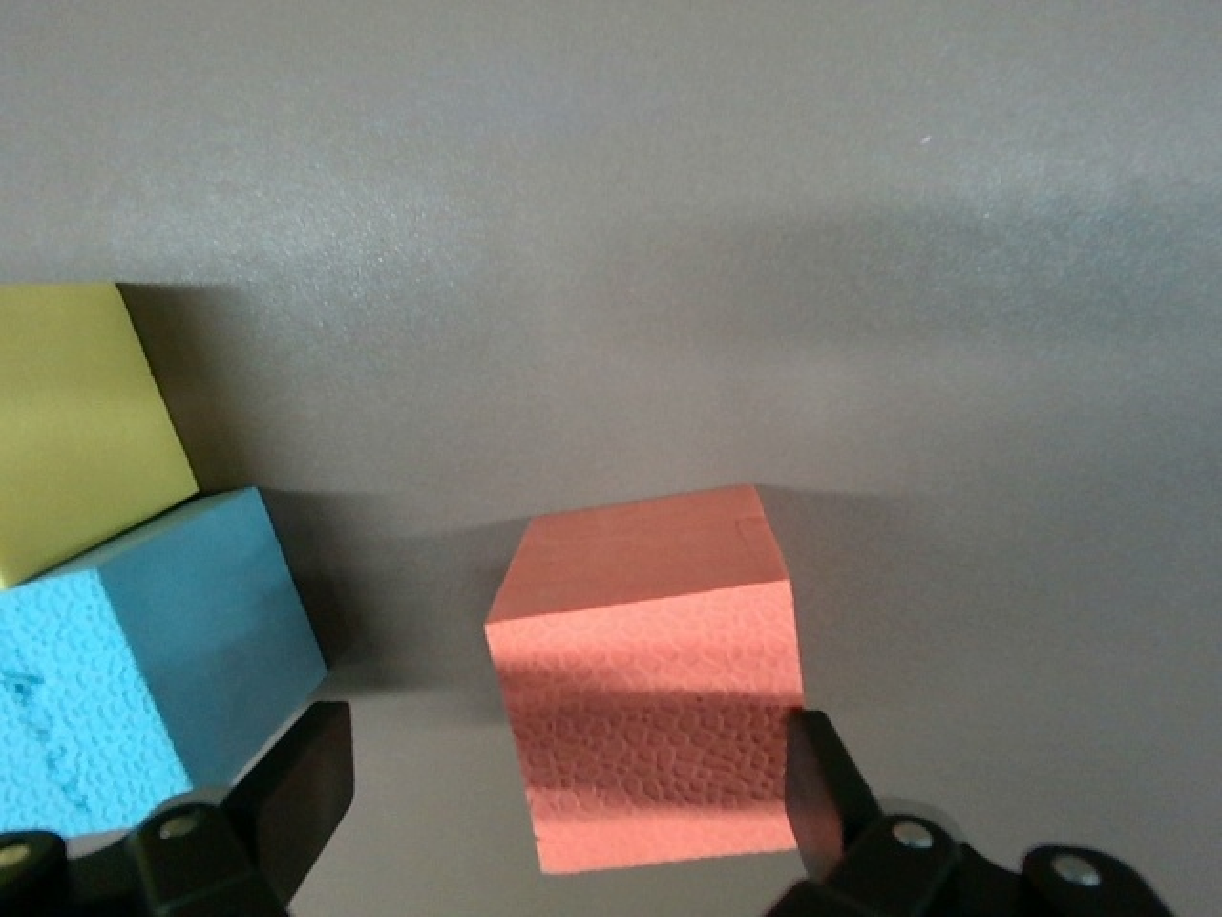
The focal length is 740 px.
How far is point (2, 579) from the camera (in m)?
0.147
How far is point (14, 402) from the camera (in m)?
0.157
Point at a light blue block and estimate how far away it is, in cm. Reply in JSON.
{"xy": [155, 667], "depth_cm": 15.6}
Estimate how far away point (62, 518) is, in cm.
16.2
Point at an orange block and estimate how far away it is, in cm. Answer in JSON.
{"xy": [652, 667], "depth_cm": 14.2}
